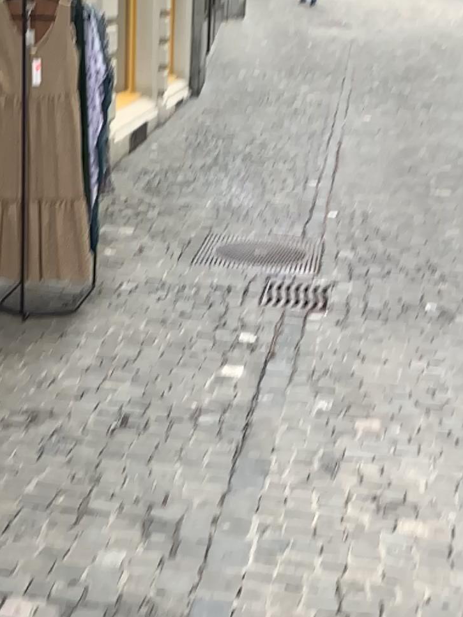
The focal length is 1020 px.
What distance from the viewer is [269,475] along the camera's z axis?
142 inches

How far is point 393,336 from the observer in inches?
192

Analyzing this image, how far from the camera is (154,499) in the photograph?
3.38 metres

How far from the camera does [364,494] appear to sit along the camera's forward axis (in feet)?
11.5

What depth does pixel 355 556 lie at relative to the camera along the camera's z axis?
308 cm

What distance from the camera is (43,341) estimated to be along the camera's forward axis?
472 centimetres

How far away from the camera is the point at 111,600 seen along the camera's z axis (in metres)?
2.79

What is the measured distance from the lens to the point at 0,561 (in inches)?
116

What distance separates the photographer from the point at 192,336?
4.77 m
